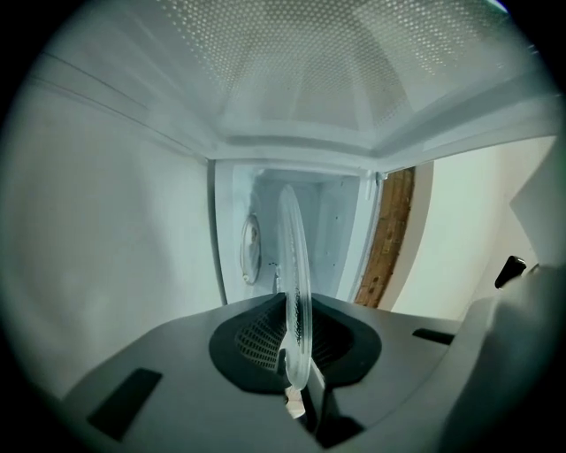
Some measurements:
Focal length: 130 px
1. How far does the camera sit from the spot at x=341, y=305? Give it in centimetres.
Somewhere near 7.6 cm.
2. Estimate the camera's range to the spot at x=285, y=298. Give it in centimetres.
Close to 9.9 cm.
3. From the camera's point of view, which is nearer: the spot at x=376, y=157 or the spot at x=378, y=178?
The spot at x=376, y=157 is nearer.
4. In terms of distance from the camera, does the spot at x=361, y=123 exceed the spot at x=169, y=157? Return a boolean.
false
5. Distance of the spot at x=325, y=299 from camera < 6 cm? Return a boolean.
false
